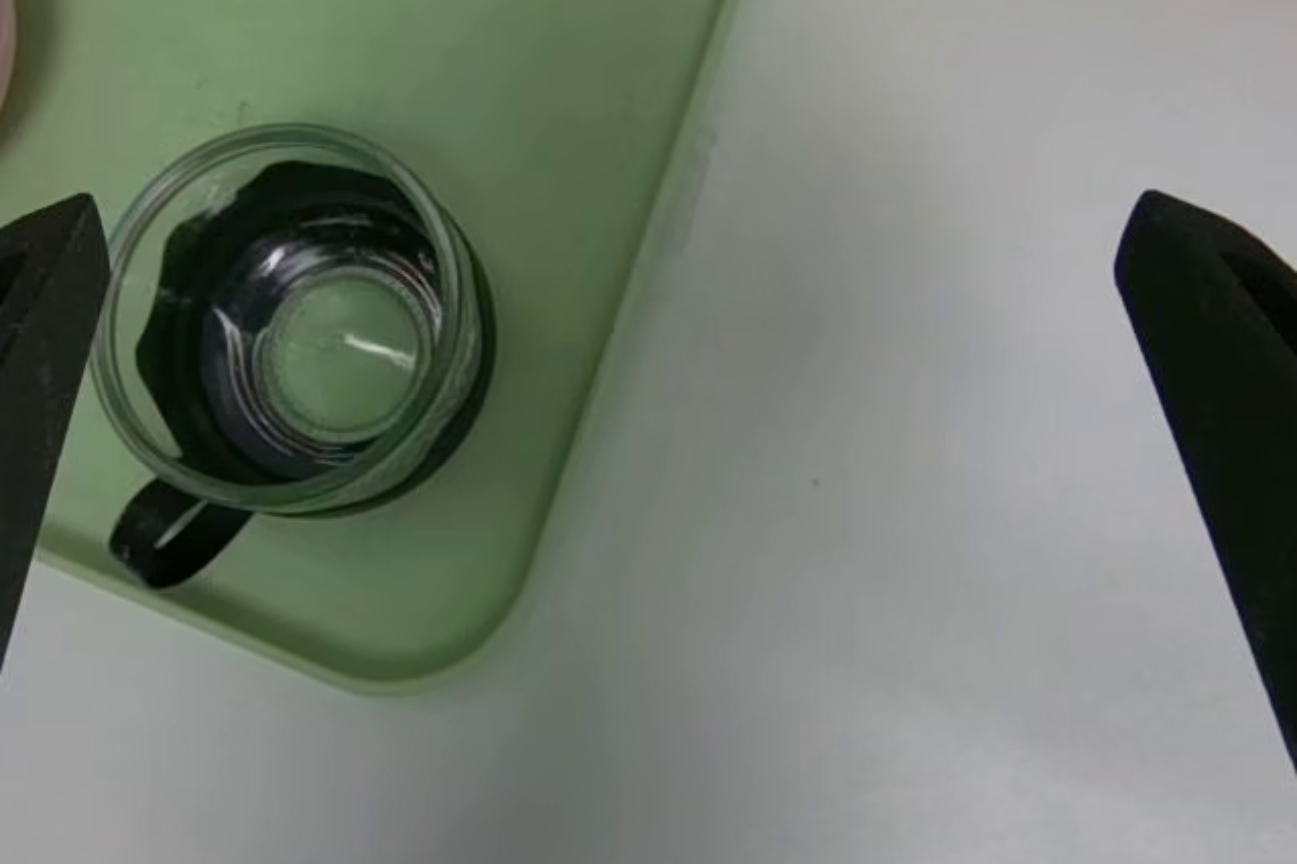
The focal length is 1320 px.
width of the cup at column 297, row 307?
1: 8 centimeters
2: 5 centimeters
3: 13 centimeters
1: 8 centimeters
How far from the camera would you say the cup at column 297, row 307 is?
1: 30 centimeters
2: 61 centimeters
1: 30 centimeters
